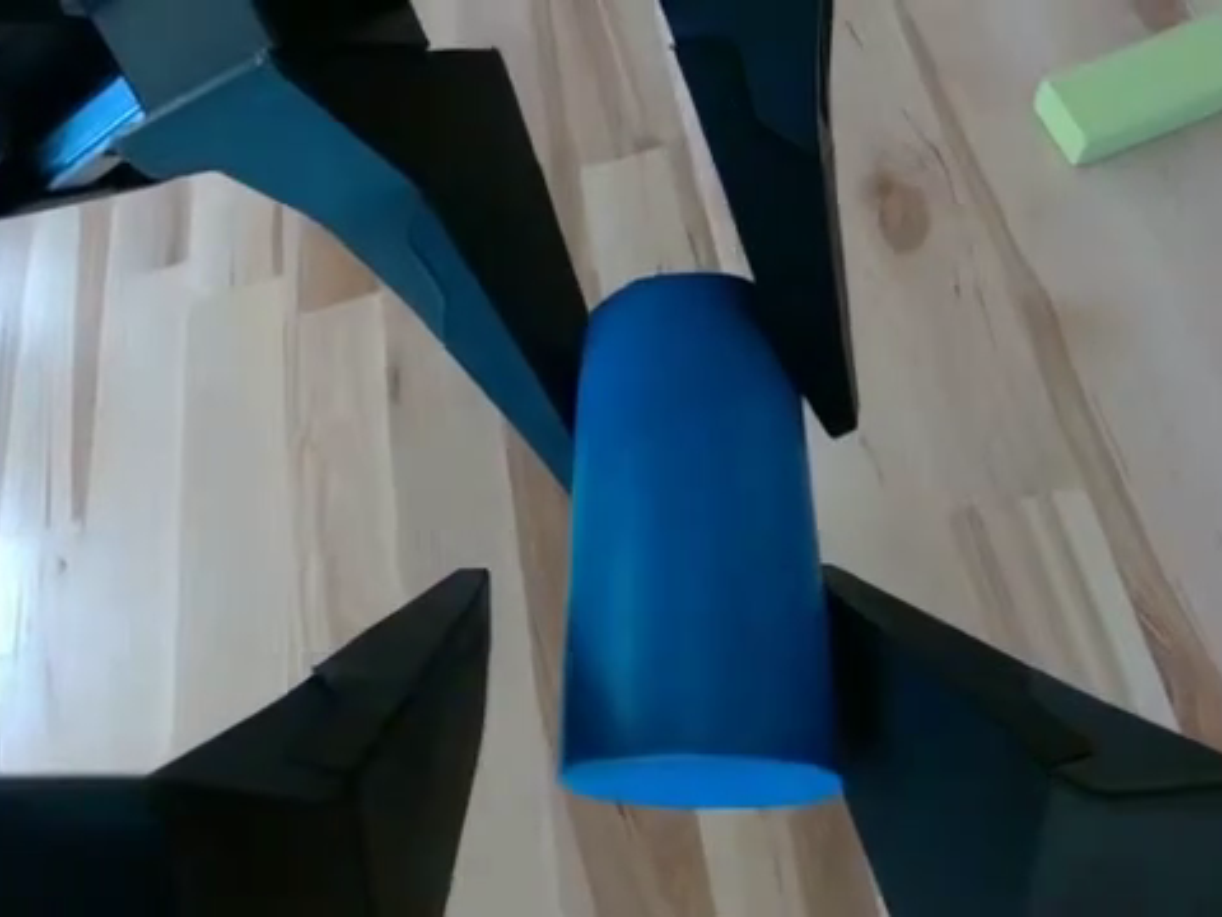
Operator: Width of the blue cylinder at pixel (701, 661) please. No need to be exact.
Robot: 1 inch
Operator: i need the depth for the blue cylinder at pixel (701, 661)
No need to be exact.
Robot: 3 inches
